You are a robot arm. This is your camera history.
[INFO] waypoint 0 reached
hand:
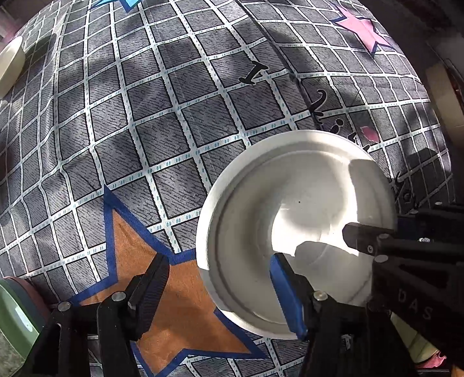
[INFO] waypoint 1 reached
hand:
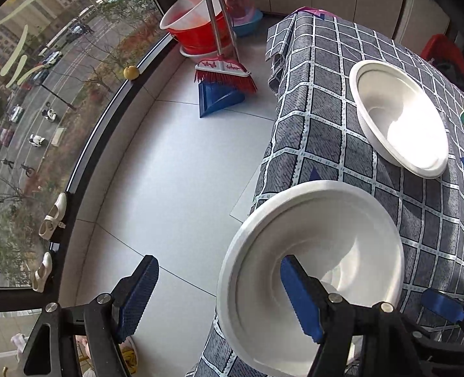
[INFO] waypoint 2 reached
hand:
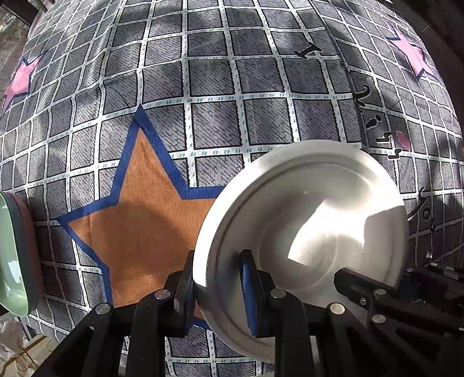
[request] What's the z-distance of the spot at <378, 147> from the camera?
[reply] 13.9 cm
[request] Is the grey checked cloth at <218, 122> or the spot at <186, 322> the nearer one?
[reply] the spot at <186, 322>
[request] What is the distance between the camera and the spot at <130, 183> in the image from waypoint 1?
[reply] 82.9 cm
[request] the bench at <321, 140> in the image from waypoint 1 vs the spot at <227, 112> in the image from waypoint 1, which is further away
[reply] the spot at <227, 112> in the image from waypoint 1
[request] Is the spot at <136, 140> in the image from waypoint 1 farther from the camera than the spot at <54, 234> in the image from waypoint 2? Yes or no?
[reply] yes
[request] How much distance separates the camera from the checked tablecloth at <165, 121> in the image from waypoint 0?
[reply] 13.6 cm
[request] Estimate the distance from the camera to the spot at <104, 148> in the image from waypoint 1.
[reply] 76.8 cm
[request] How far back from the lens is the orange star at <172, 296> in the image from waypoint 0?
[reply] 12.9 cm
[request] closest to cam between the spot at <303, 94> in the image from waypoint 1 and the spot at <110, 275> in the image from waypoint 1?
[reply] the spot at <303, 94> in the image from waypoint 1
